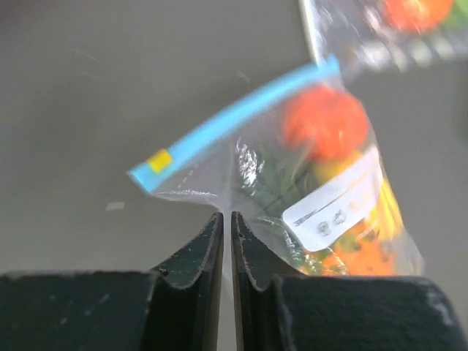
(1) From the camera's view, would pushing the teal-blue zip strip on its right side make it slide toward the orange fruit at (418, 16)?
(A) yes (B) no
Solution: B
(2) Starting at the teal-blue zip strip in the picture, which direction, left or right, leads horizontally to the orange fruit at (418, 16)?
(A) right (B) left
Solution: A
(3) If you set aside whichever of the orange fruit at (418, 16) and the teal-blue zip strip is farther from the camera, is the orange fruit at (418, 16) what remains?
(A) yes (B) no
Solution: B
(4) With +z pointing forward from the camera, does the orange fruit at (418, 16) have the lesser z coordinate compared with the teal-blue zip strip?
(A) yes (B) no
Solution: B
